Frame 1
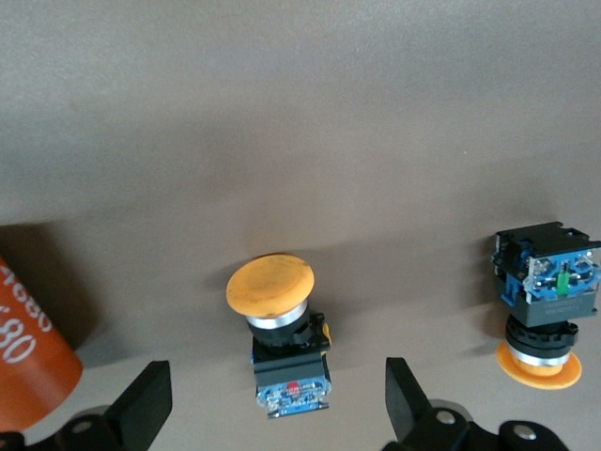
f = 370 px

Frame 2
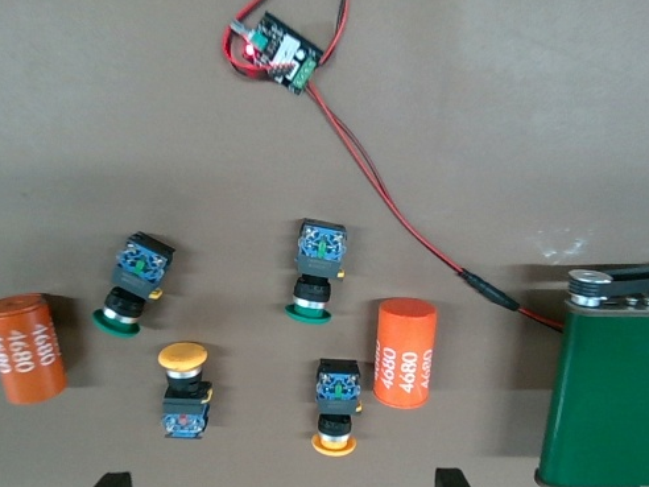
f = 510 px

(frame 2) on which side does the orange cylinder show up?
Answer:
left
